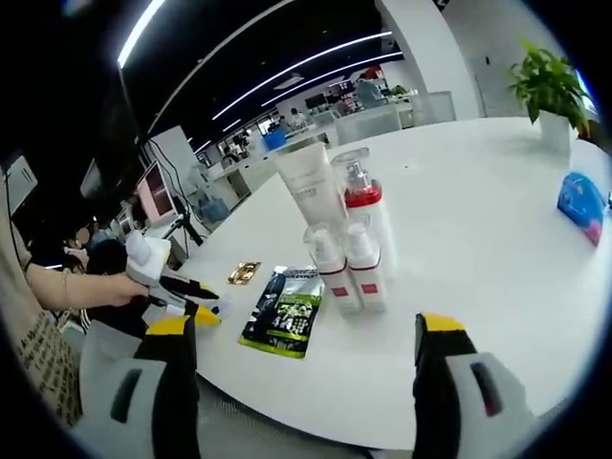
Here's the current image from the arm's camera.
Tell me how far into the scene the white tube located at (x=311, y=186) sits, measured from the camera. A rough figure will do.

21 cm.

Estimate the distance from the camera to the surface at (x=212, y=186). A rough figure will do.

The surface at (x=212, y=186) sits about 351 cm away.

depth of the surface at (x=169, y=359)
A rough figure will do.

I'd estimate 6 cm.

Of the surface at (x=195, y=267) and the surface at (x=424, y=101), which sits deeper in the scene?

The surface at (x=424, y=101) is deeper.

